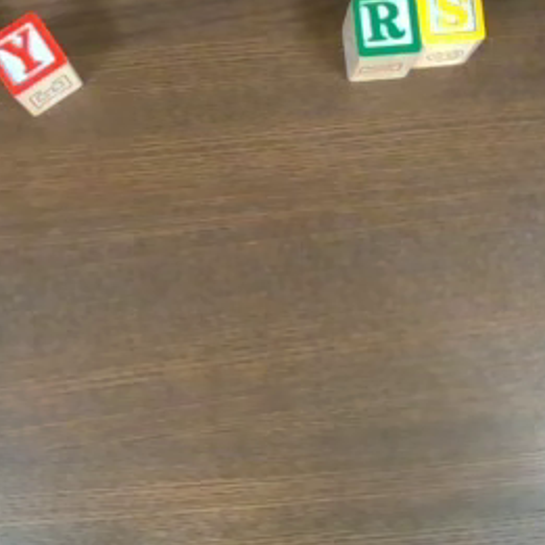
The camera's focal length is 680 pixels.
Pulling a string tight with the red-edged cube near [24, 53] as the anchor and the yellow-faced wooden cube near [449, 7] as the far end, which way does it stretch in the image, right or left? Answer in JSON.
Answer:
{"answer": "right"}
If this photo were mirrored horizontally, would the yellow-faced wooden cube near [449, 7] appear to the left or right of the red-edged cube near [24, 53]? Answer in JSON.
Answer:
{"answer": "left"}
